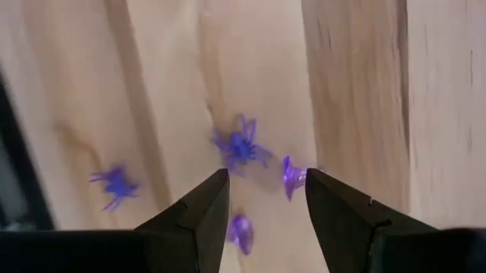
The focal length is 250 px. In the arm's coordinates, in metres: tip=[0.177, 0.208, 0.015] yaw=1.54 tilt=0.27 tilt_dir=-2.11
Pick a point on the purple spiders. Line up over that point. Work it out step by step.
Purple spiders: pixel (241, 146)
Where the gripper would land: (278, 161)
Gap right in the picture ~ -0.020 m
Gap up in the picture ~ 0.006 m
Picture right, in the arm's axes = (cos(yaw), sin(yaw)) = (cos(1.54), sin(1.54)) = (0.031, 1.000)
Picture up, in the arm's axes = (-sin(yaw), cos(yaw)) = (-1.000, 0.031)
Move = gap right * picture right + gap up * picture up = -0.020 * (0.031, 1.000) + 0.006 * (-1.000, 0.031) = (-0.007, -0.020) m
New position = tip + move = (0.177, 0.208) + (-0.007, -0.020) = (0.170, 0.188) m
Distance to move = sqrt((-0.007)**2 + (-0.020)**2) = 0.021 m
Lined up already (within 0.02 m)? 0.021 >= 0.02, so no
